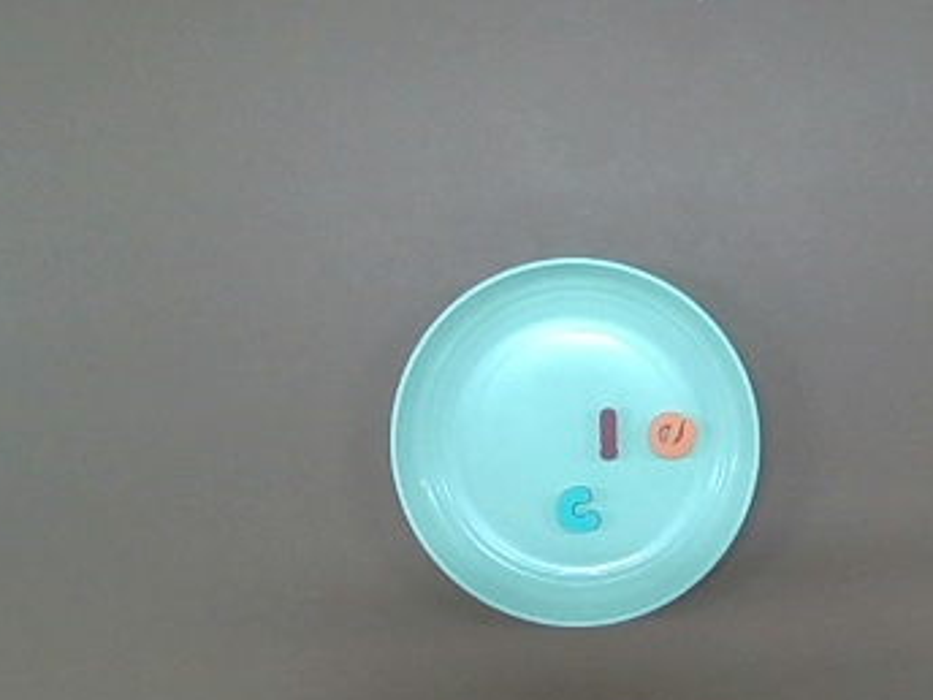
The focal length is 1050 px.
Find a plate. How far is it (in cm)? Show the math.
Pixel: (573, 416)
Endpoints: (391, 442), (758, 442)
Size in the image = 758 - 391 = 367 px
Real size ≈ 19.5 cm
Distance from the camera = focal length × real size / size in the image = 1050 × 19.5 / 367 = 55.8 cm
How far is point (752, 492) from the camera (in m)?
0.584
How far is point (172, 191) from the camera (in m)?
0.580
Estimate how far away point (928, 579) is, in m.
0.586
